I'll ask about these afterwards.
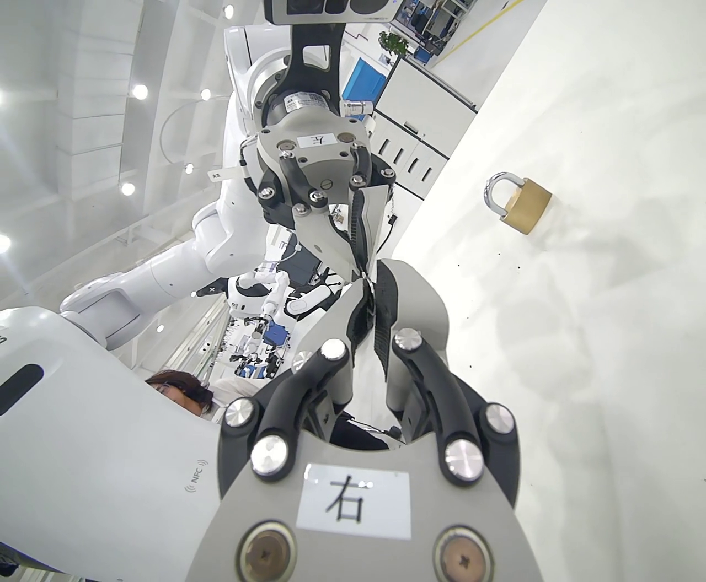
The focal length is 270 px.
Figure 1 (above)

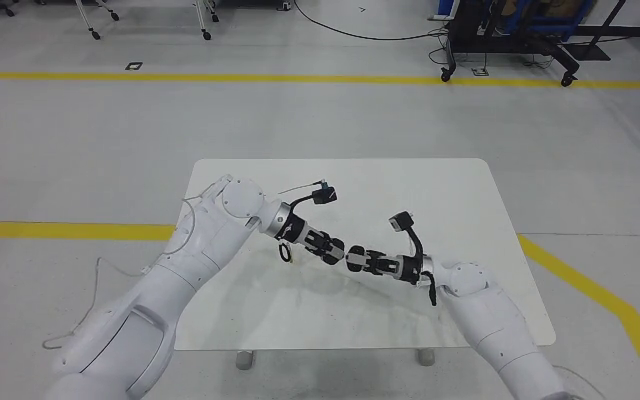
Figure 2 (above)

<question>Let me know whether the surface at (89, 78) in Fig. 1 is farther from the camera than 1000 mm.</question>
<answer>yes</answer>
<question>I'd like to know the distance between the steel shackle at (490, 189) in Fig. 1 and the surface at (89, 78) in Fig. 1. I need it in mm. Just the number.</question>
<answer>4148</answer>
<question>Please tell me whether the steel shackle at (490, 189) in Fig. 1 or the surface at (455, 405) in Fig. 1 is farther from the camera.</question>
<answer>steel shackle at (490, 189) in Fig. 1</answer>
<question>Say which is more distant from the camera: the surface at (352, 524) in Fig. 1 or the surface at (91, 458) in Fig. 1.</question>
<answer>surface at (91, 458) in Fig. 1</answer>
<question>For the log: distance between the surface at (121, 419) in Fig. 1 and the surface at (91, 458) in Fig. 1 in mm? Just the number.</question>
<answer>55</answer>
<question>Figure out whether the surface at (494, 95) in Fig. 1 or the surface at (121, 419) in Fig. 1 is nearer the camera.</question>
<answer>surface at (121, 419) in Fig. 1</answer>
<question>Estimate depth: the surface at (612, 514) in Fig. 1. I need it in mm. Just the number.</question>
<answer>114</answer>
